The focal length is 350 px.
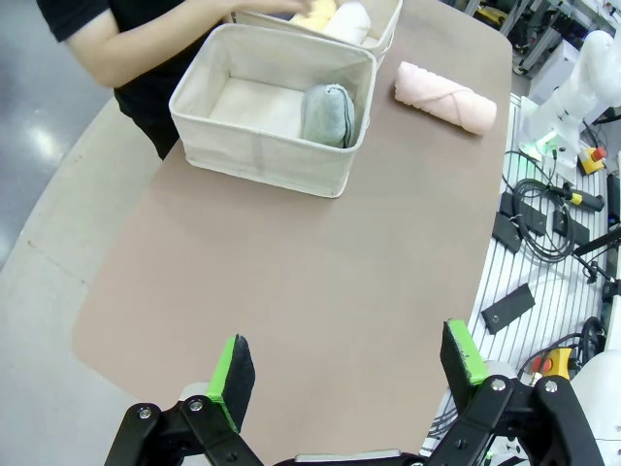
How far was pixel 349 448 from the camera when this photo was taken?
465 millimetres

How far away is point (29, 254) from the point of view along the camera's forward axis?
1315 mm

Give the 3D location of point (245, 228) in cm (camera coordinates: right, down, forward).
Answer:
(-10.3, -1.3, 55.6)

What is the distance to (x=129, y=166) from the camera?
1505 mm

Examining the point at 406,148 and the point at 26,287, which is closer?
the point at 406,148

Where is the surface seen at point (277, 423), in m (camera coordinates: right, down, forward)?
(-0.046, 0.276, 0.469)

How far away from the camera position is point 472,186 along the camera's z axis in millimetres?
628

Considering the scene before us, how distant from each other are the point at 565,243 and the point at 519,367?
1.195 feet

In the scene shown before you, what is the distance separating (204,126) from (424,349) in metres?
0.475

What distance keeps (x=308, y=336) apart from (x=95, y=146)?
63.04 inches

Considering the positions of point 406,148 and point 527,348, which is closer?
point 406,148

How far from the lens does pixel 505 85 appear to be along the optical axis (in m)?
0.738

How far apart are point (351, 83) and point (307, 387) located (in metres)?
0.519

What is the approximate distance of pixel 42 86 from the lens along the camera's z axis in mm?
1631

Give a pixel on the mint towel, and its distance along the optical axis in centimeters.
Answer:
[330,111], 46.9 centimeters

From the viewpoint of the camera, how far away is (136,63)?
475 millimetres

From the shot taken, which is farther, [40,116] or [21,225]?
[40,116]

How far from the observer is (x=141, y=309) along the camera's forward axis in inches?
19.59
